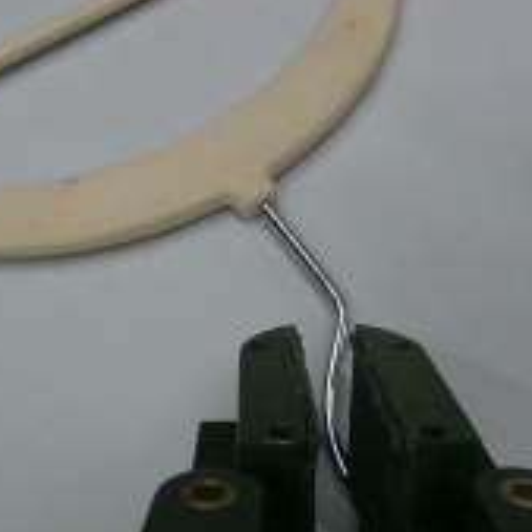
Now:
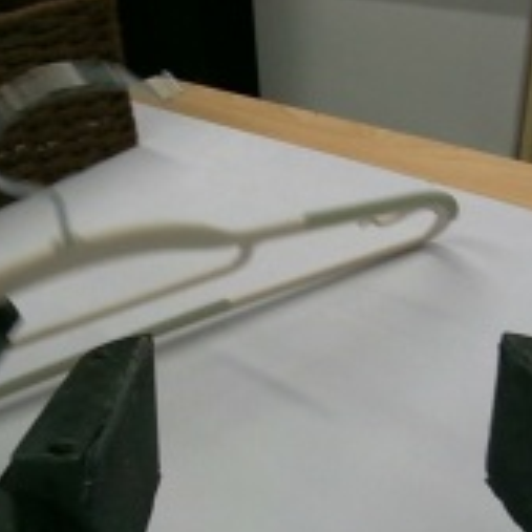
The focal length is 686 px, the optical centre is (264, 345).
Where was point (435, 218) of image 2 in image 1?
out of view
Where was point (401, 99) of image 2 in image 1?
out of view
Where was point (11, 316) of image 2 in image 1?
moved
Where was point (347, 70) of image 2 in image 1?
out of view
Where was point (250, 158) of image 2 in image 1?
out of view
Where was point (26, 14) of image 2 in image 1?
out of view
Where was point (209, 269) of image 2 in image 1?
out of view
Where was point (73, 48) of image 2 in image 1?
out of view
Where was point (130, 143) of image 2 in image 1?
out of view
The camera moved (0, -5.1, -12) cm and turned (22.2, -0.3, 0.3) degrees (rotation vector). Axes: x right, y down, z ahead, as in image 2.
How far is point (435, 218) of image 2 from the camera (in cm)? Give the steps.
In image 1: out of view, so can't triangulate
Depth by eye ~ 41.1 cm
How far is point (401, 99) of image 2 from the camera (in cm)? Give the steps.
In image 1: out of view, so can't triangulate
Depth by eye ~ 160.5 cm
